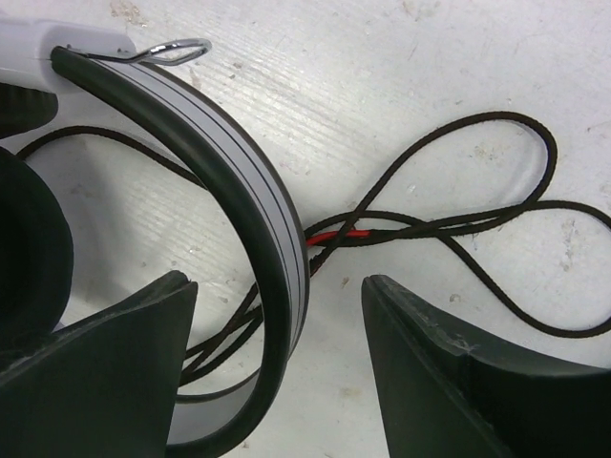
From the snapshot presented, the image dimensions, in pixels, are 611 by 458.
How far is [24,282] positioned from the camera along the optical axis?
169mm

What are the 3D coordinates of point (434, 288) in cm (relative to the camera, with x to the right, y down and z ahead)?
(7.2, 3.4, 23.7)

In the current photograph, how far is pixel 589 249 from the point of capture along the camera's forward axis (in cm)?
23.5

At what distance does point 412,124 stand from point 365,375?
0.473 feet

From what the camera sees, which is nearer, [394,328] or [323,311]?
[394,328]

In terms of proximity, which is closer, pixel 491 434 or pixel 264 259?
pixel 491 434

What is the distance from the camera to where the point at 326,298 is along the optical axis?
0.236 metres

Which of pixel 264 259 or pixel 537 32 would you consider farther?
pixel 537 32

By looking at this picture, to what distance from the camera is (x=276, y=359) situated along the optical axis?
0.112m

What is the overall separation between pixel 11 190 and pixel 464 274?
0.738ft

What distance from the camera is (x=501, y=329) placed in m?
0.241

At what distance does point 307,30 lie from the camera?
0.711 ft

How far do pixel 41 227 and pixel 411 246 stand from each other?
7.24 inches

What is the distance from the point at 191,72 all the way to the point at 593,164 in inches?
8.73

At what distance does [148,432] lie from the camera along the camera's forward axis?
0.329ft

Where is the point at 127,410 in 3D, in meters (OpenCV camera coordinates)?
(-0.038, 0.039, 0.086)

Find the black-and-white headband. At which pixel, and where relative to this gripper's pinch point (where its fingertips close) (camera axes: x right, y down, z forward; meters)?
[241,201], offset (-0.005, -0.025, -0.049)

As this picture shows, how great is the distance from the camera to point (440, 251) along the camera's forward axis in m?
0.234

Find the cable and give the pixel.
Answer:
(495, 223)
